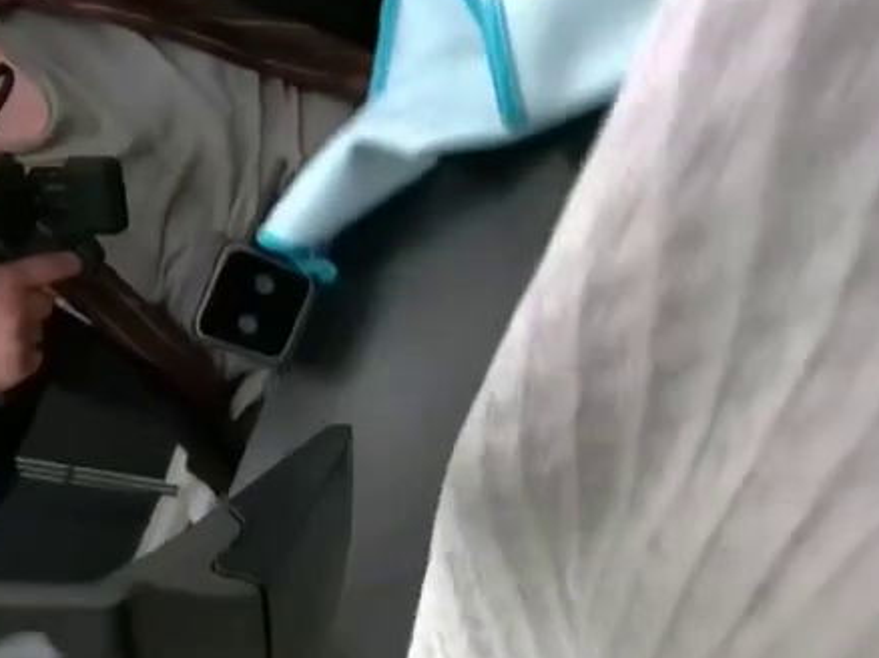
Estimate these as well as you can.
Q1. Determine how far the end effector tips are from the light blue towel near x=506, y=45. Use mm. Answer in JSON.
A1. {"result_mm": 128}

